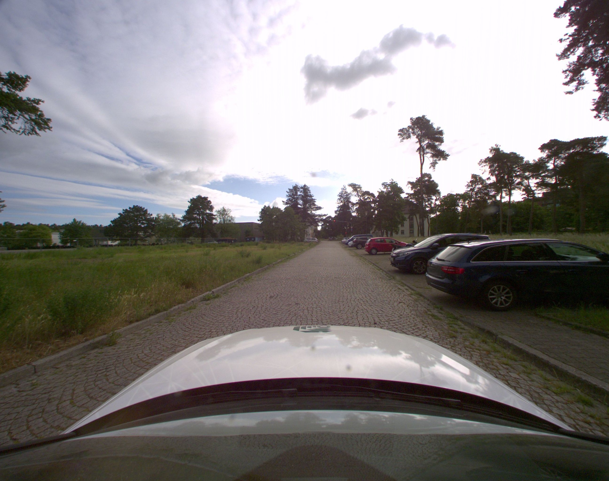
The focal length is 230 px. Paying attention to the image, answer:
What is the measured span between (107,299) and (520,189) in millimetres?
71020

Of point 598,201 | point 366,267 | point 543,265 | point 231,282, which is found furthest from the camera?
point 598,201

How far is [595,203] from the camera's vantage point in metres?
40.1

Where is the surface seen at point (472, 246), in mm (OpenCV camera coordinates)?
(3615, 154, 5018)

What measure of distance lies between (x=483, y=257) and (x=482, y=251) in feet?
1.17

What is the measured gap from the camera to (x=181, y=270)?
8497 mm

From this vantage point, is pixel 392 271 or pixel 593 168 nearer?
pixel 392 271

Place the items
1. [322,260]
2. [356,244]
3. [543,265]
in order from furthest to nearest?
[356,244] > [322,260] > [543,265]

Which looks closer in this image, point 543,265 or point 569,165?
point 543,265

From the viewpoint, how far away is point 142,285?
6.46 m

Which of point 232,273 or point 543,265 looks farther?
point 232,273

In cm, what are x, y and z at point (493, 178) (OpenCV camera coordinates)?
(3965, -1293, 4904)

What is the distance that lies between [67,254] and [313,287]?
25963 mm

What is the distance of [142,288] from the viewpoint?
5740 millimetres

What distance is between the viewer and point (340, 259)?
48.9 ft

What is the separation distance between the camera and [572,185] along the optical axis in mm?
50446

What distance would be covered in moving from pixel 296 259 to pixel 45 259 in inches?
757

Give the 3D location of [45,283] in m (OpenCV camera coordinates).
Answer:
(-6.77, 1.12, 5.86)

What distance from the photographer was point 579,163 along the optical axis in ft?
133

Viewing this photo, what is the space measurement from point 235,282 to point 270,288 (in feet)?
7.27

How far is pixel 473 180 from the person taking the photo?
7680 centimetres

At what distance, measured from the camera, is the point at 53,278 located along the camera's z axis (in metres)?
6.08

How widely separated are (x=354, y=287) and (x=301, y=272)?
11.1ft
